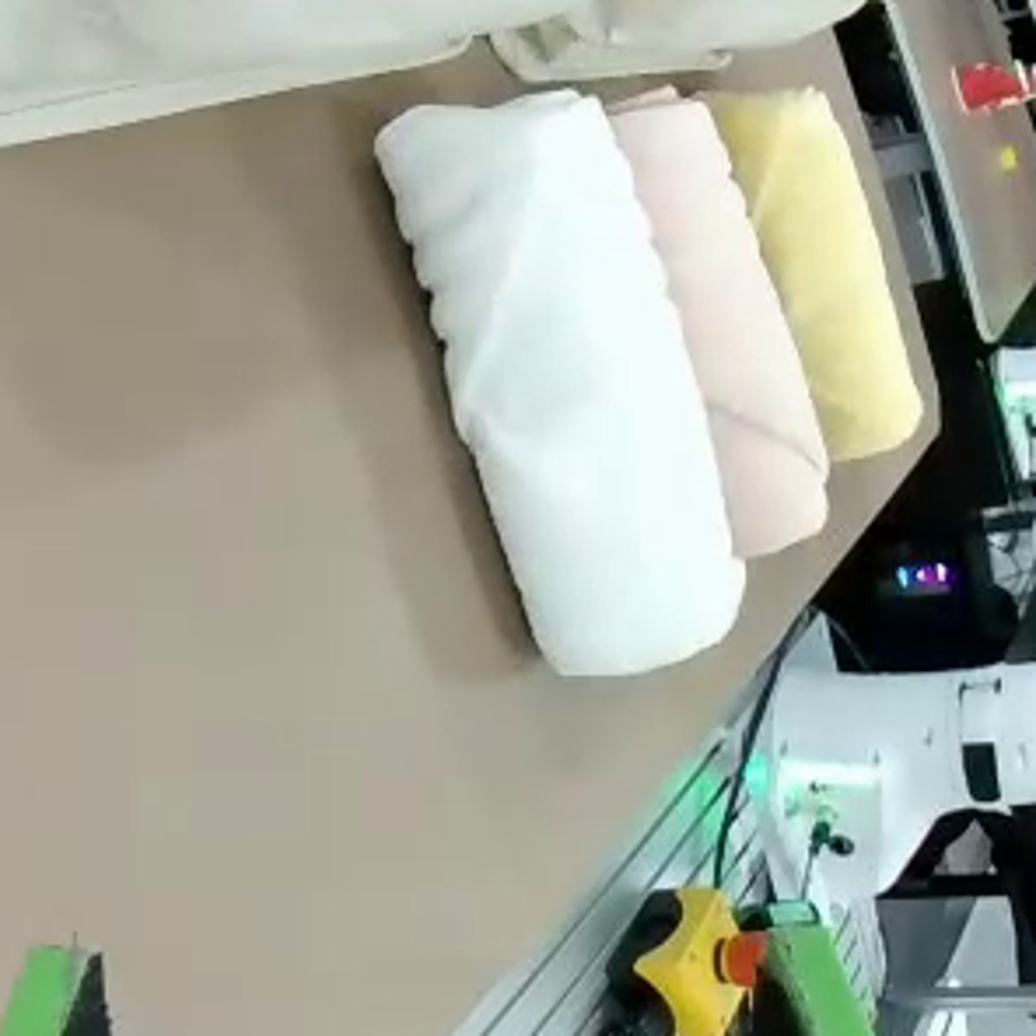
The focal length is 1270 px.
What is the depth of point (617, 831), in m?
0.527
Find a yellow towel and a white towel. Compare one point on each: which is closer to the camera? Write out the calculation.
Yellow towel: pixel (785, 145), depth ≈ 63.6 cm
White towel: pixel (575, 397), depth ≈ 42.3 cm
Depths: 42.3 < 63.6
Closer: white towel
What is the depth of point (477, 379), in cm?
43.5
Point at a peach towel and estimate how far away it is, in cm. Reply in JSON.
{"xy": [754, 390], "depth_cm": 54.3}
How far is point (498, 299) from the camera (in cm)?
41.9
